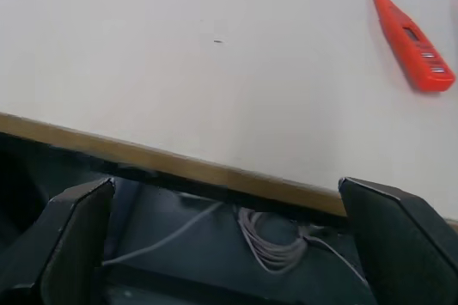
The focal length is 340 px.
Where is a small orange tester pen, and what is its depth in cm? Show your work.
Location: (426, 70)
Edge pixels: (392, 48), (418, 28)
Span in pixels = sqrt((418 - 392)**2 + (48 - 28)**2) = 33 px
Physical span ~ 2.0 cm
Depth = focal length * physical span / span in pixels = 340 * 2.0 / 33 = 20.6 cm
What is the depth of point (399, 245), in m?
0.075
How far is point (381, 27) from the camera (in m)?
0.225
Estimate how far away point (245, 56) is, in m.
0.200
